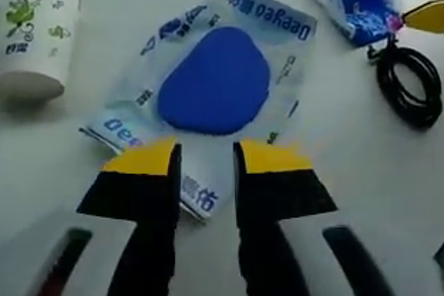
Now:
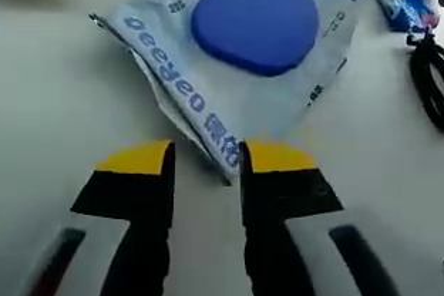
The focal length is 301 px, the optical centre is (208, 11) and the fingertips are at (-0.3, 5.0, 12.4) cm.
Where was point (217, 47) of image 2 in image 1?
[183, 122]
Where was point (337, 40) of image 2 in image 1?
[290, 83]
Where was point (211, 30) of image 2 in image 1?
[175, 110]
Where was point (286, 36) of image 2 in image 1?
[241, 94]
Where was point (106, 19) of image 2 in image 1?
[90, 127]
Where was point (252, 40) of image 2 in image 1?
[211, 107]
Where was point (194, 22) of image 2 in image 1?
[160, 106]
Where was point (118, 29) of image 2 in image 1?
[101, 133]
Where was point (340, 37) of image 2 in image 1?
[293, 80]
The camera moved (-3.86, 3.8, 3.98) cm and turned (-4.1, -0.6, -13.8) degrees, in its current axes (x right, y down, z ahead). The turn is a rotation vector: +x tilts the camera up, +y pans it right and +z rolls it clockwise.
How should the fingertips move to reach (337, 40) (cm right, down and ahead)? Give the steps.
Same point in image 1: (290, 83)
Lens distortion: too large to triangulate
Estimated depth ≈ 21.0 cm
Right of the camera ≈ 9.7 cm
Down from the camera ≈ 2.2 cm
Offset = (right, down, depth) - fingertips = (9.7, 2.2, 21.0) - (-0.3, 5.0, 12.4) = (10.0, -2.8, 8.6) cm
Is that point where the fingertips would close? no
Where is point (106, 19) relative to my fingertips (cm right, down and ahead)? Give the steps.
Same point in image 1: (90, 127)
Lens distortion: too large to triangulate
Estimated depth ≈ 13.4 cm
Right of the camera ≈ -4.8 cm
Down from the camera ≈ 0.3 cm
Offset = (right, down, depth) - fingertips = (-4.8, 0.3, 13.4) - (-0.3, 5.0, 12.4) = (-4.5, -4.7, 1.0) cm
Is that point where the fingertips would close? no
